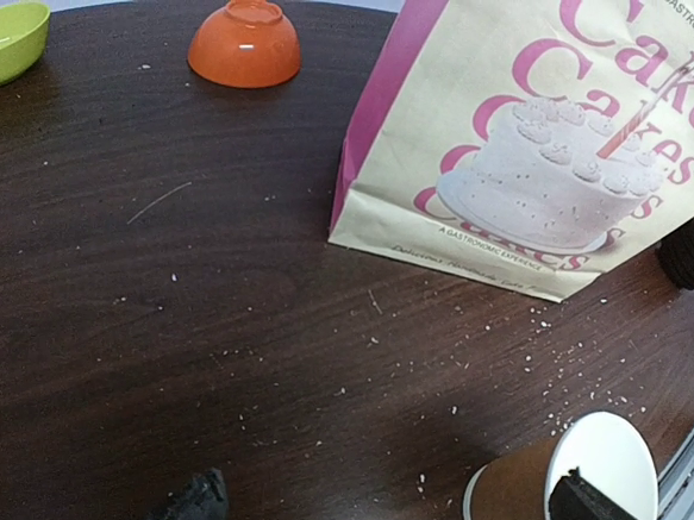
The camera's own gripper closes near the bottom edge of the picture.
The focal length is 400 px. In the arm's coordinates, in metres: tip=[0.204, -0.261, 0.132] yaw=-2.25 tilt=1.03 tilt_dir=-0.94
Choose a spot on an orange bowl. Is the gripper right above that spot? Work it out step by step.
Orange bowl: pixel (245, 47)
Where the gripper would land: (302, 504)
Gap right in the image ≈ -0.105 m
Gap up in the image ≈ 0.337 m
Image right, in the arm's axes = (cos(yaw), sin(yaw)) = (cos(-2.25), sin(-2.25)) = (-0.628, -0.778)
Image up, in the arm's axes = (-sin(yaw), cos(yaw)) = (0.778, -0.628)
Move = gap right × image right + gap up × image up = -0.105 × (-0.628, -0.778) + 0.337 × (0.778, -0.628) = (0.328, -0.130) m
Target = tip + move = (0.204, -0.261) + (0.328, -0.130) = (0.532, -0.391) m
Length of the move = √(0.328² + (-0.130)²) = 0.353 m
Lined up (within 0.02 m)? 0.353 ≥ 0.02, so no
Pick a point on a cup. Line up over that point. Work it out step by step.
Cup: pixel (507, 518)
Where the gripper would land: (302, 504)
Gap right in the image ≈ 0.094 m
Gap up in the image ≈ -0.009 m
Image right, in the arm's axes = (cos(yaw), sin(yaw)) = (cos(-2.25), sin(-2.25)) = (-0.628, -0.778)
Image up, in the arm's axes = (-sin(yaw), cos(yaw)) = (0.778, -0.628)
Move = gap right × image right + gap up × image up = 0.094 × (-0.628, -0.778) + (-0.009) × (0.778, -0.628) = (-0.066, -0.067) m
Target = tip + move = (0.204, -0.261) + (-0.066, -0.067) = (0.138, -0.328) m
Length of the move = √((-0.066)² + (-0.067)²) = 0.094 m
Already lined up (within 0.02 m)? 0.094 ≥ 0.02, so no
